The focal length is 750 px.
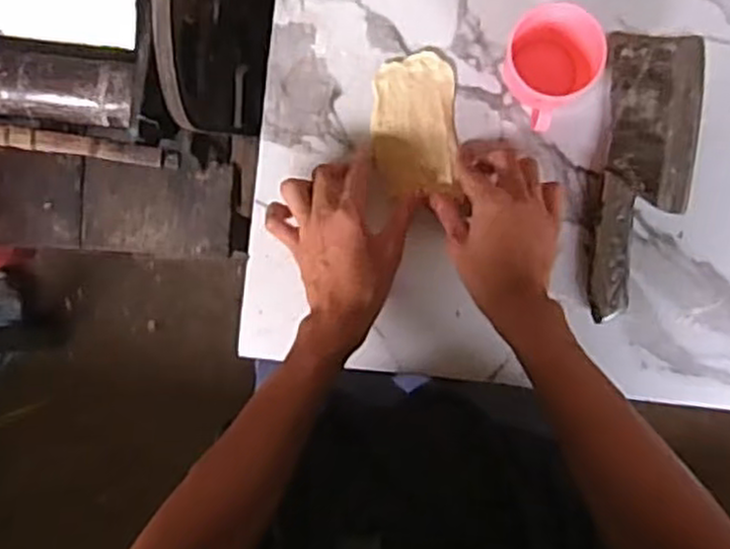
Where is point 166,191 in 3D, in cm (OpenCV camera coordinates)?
(-23.4, -9.8, 88.0)

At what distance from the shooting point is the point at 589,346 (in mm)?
639

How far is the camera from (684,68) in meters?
0.65

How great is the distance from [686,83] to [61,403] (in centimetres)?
130.6

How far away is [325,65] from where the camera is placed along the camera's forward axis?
26.03 inches

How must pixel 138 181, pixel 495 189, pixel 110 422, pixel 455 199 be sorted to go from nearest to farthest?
pixel 495 189
pixel 455 199
pixel 138 181
pixel 110 422

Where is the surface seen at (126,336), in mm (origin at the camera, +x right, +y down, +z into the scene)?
(-479, 124, 1505)

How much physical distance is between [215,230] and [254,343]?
0.27 metres

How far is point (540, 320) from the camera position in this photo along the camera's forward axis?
1.836 feet

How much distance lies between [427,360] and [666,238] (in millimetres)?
232

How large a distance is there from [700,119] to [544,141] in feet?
0.44

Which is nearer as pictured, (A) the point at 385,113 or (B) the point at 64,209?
(A) the point at 385,113

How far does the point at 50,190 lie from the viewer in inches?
34.95

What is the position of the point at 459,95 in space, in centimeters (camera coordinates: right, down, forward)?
(8.3, -15.7, 65.7)

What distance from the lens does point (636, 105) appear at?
642mm

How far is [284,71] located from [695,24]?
360 millimetres

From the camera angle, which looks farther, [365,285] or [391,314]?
[391,314]

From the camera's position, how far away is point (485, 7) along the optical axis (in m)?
0.66

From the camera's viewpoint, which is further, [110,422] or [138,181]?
[110,422]

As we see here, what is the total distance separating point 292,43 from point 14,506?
124.4 centimetres

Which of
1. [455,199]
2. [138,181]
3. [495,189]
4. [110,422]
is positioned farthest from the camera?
[110,422]

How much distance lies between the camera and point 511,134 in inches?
25.86

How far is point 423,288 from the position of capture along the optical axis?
0.66 metres
